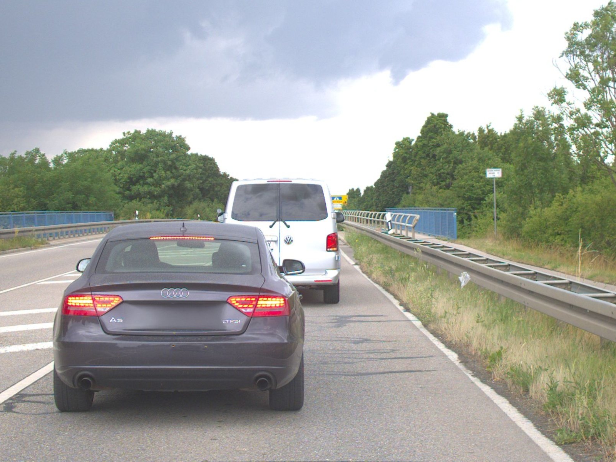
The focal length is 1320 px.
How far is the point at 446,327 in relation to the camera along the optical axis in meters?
16.4

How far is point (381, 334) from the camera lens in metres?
16.0

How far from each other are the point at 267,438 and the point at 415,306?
1141cm

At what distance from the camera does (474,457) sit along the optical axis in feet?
26.8

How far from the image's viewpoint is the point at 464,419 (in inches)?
378

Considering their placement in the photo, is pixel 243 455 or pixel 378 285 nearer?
pixel 243 455

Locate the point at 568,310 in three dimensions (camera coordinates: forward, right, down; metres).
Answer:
(12.49, 2.46, 0.74)

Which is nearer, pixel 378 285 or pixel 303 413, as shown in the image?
pixel 303 413

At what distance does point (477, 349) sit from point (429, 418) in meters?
4.49

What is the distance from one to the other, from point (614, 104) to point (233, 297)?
22.2 metres

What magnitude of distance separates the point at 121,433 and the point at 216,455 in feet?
3.23

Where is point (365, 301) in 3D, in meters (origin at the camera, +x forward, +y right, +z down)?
(21.16, 0.92, 1.13)

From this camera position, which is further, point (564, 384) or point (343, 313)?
point (343, 313)

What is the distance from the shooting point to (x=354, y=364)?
1309cm

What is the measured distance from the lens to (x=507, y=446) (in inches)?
337

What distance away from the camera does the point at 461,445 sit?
28.1 feet

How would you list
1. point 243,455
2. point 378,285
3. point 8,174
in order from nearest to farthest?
1. point 243,455
2. point 378,285
3. point 8,174

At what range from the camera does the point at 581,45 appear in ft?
102

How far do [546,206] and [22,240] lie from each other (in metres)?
18.5

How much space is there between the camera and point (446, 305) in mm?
17541

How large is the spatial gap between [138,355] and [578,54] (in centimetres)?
2441

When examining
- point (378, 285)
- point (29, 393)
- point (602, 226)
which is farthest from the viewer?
point (602, 226)

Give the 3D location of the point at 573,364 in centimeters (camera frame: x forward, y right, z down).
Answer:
(1114, 224, 112)
